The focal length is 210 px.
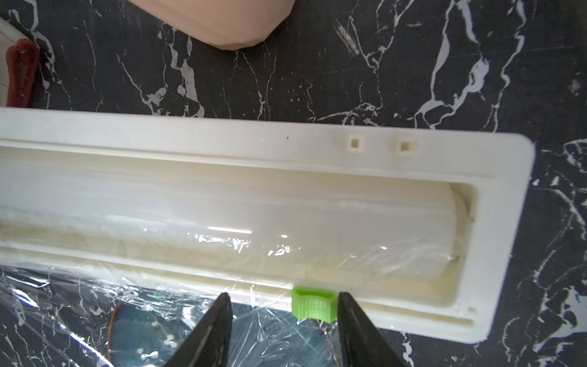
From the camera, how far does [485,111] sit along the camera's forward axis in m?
0.152

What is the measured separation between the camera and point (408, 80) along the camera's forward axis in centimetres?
15.5

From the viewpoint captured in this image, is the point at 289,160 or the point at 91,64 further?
the point at 91,64

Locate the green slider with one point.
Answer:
(312,303)

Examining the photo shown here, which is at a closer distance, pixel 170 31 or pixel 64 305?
pixel 170 31

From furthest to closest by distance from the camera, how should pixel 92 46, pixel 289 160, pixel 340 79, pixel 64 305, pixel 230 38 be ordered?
pixel 64 305
pixel 92 46
pixel 340 79
pixel 230 38
pixel 289 160

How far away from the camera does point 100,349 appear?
0.756ft

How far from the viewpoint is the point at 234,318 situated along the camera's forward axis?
0.257ft

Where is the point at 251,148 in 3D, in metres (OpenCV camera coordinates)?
(-0.015, -0.016, 0.096)

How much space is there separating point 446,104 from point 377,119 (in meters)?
0.050

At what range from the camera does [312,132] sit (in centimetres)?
9.6

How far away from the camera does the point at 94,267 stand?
5.10 inches

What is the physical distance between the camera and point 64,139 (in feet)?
0.351

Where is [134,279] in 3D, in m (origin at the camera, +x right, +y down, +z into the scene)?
(-0.095, 0.055, 0.131)

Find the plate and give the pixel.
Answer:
[142,334]

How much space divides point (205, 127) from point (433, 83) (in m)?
0.165

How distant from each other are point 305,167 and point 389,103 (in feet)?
0.358

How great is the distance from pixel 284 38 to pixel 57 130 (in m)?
0.153

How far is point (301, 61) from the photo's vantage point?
161 millimetres
